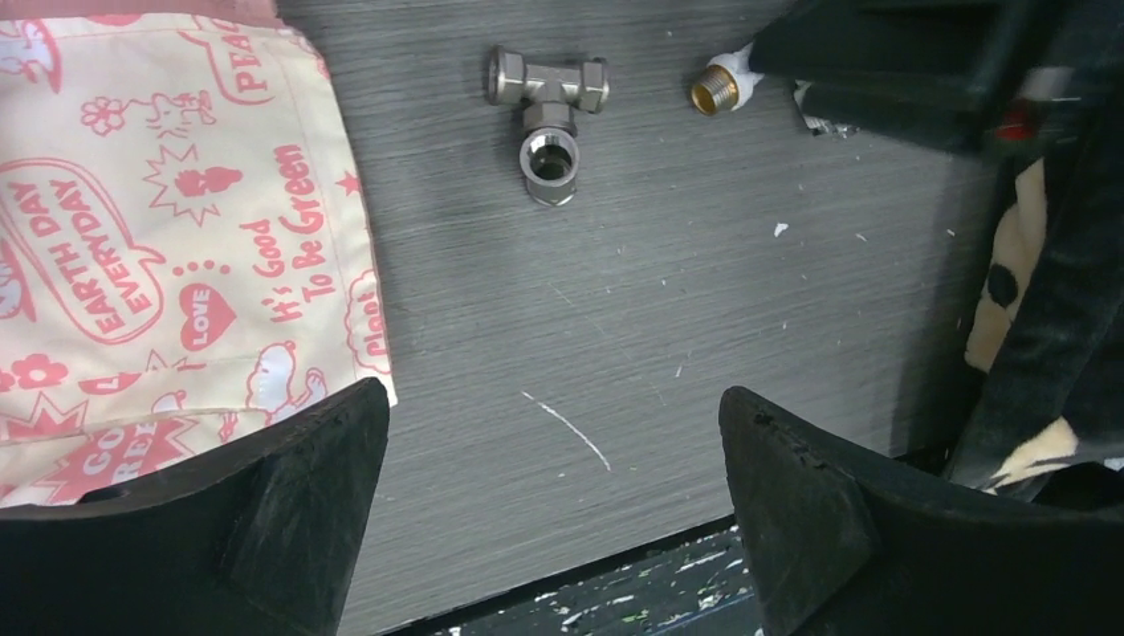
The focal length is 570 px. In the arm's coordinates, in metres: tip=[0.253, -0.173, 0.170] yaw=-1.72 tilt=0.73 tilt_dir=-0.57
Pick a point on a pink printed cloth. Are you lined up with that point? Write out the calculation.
Pink printed cloth: pixel (192, 305)
Where the gripper would land if lowered straight down: (452, 294)
Offset right in the picture ≈ -0.115 m
Offset up in the picture ≈ 0.003 m
Picture right, in the arm's axes = (cos(yaw), sin(yaw)) = (cos(-1.72), sin(-1.72)) = (-0.149, -0.989)
Picture up, in the arm's axes = (-sin(yaw), cos(yaw)) = (0.989, -0.149)
Move = offset right × picture right + offset up × picture up = -0.115 × (-0.149, -0.989) + 0.003 × (0.989, -0.149) = (0.020, 0.113) m
New position = tip + move = (0.253, -0.173) + (0.020, 0.113) = (0.273, -0.060) m
Length of the move = √(0.020² + 0.113²) = 0.115 m
Lined up (within 0.02 m)? 0.115 ≥ 0.02, so no
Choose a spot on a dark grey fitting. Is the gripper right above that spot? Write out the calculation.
Dark grey fitting: pixel (560, 89)
Where the gripper would land if lowered straight down: (452, 294)
Offset right in the picture ≈ 0.047 m
Offset up in the picture ≈ 0.096 m
Picture right, in the arm's axes = (cos(yaw), sin(yaw)) = (cos(-1.72), sin(-1.72)) = (-0.149, -0.989)
Picture up, in the arm's axes = (-sin(yaw), cos(yaw)) = (0.989, -0.149)
Move = offset right × picture right + offset up × picture up = 0.047 × (-0.149, -0.989) + 0.096 × (0.989, -0.149) = (0.088, -0.061) m
New position = tip + move = (0.253, -0.173) + (0.088, -0.061) = (0.341, -0.234) m
Length of the move = √(0.088² + (-0.061)²) = 0.107 m
Lined up (within 0.02 m)? 0.107 ≥ 0.02, so no
